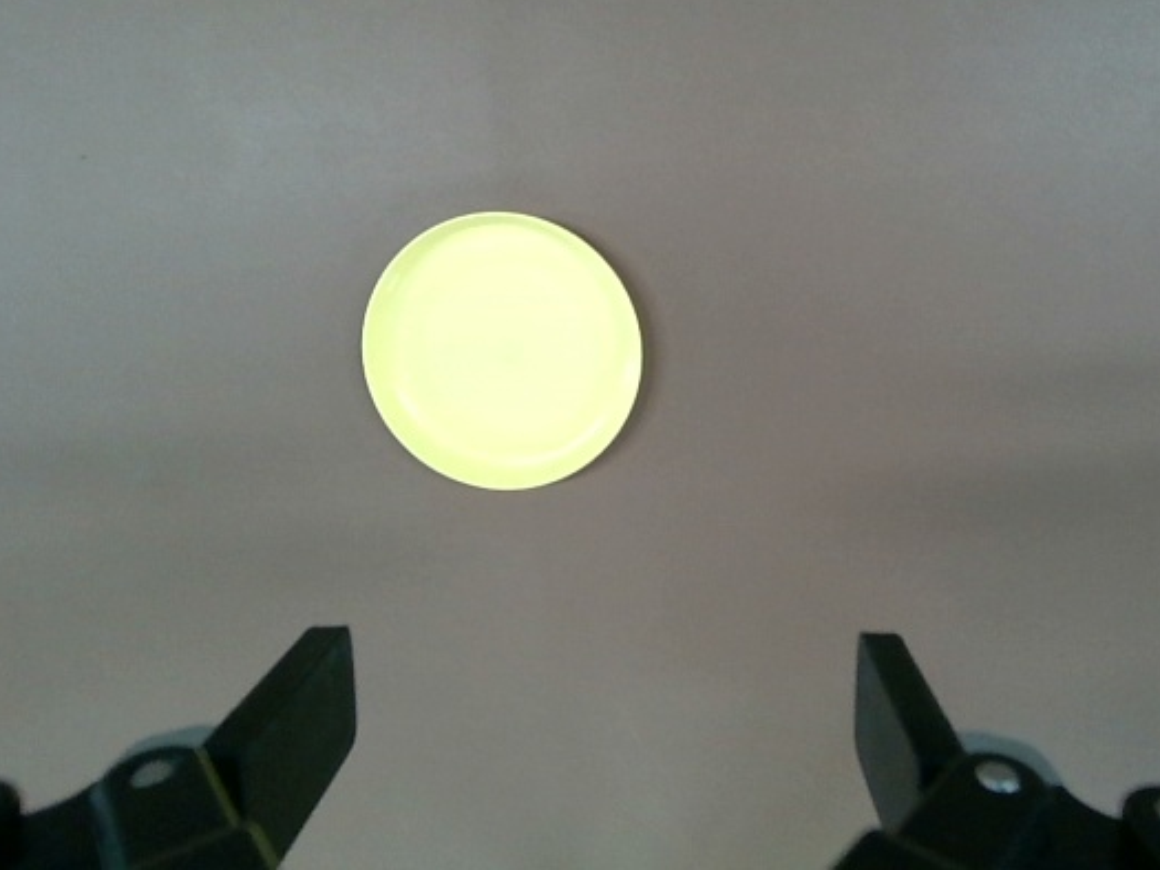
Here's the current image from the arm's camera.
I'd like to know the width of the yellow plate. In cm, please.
around 18.5 centimetres
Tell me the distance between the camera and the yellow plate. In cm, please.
around 56.6 centimetres
